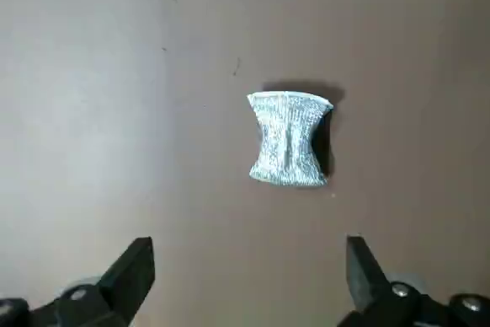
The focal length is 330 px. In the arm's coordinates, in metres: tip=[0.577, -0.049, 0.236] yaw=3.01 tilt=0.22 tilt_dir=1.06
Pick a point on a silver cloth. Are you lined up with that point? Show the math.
Silver cloth: pixel (289, 116)
Spot straight below the gripper: (279, 114)
Gap right in the image ≈ 0.010 m
Gap up in the image ≈ -0.002 m
Image right, in the arm's axes = (cos(yaw), sin(yaw)) = (cos(3.01), sin(3.01)) = (-0.991, 0.131)
Image up, in the arm's axes = (-sin(yaw), cos(yaw)) = (-0.131, -0.991)
Move = gap right · image right + gap up · image up = 0.010 · (-0.991, 0.131) + (-0.002) · (-0.131, -0.991) = (-0.010, 0.003) m
New position = tip + move = (0.577, -0.049) + (-0.010, 0.003) = (0.567, -0.046) m
Length of the move = √((-0.010)² + 0.003²) = 0.010 m
Lined up (within 0.02 m)? 0.010 < 0.02, so yes
